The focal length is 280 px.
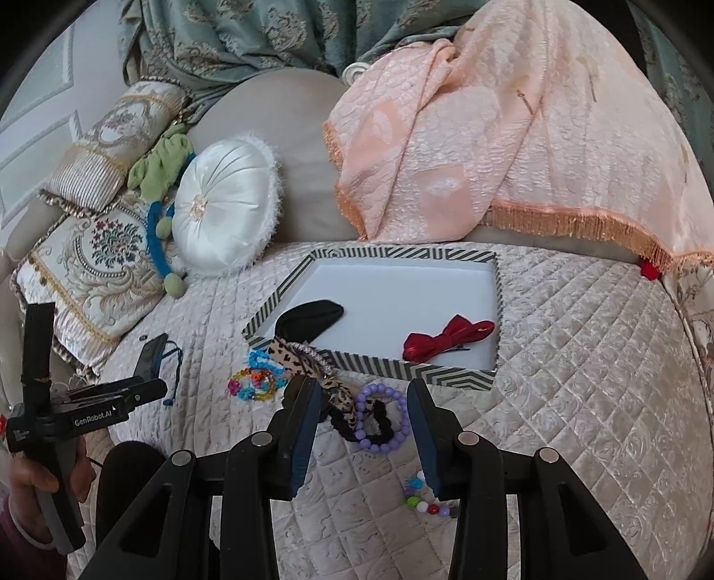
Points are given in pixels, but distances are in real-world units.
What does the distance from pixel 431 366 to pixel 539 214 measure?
35.1cm

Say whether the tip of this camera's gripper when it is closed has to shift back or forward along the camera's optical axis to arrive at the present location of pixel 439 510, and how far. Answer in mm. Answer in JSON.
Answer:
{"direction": "forward", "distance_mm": 43}

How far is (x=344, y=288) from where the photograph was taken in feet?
1.473

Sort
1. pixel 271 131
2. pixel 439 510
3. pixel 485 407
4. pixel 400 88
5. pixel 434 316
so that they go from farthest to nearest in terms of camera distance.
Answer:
pixel 271 131
pixel 400 88
pixel 434 316
pixel 485 407
pixel 439 510

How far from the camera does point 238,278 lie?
593mm

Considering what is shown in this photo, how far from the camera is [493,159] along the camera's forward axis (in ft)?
1.184

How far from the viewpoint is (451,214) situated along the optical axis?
0.457 metres

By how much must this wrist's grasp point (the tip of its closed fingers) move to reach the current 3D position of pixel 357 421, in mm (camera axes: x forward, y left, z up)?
(112, 3, -60)

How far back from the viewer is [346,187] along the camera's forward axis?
1.666 feet

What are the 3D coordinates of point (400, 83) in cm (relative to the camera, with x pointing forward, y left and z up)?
(39.2, -8.0, 45.8)

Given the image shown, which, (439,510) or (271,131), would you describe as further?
(271,131)

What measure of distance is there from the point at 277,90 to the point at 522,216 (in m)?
0.641

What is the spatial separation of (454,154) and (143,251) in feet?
2.685

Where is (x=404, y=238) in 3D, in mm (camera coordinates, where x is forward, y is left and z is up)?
(533, -90, 157)

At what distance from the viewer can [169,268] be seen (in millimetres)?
644

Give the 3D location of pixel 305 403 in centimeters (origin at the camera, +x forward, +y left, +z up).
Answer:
(9.8, 2.0, -3.2)

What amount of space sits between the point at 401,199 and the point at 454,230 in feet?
0.398

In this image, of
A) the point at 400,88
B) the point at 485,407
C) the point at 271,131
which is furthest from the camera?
the point at 271,131

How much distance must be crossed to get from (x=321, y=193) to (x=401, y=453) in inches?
22.63

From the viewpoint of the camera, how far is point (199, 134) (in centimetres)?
65.3

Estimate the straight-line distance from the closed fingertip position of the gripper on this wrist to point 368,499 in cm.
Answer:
13.9

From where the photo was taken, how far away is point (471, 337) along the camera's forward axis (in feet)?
0.918

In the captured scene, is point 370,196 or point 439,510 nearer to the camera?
point 439,510

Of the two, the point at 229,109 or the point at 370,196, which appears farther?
the point at 229,109

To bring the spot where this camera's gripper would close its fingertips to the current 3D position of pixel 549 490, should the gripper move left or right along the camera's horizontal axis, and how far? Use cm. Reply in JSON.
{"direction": "right", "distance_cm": 5.0}

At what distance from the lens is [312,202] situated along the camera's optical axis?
63.0 centimetres

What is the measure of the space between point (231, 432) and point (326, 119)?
2.048 ft
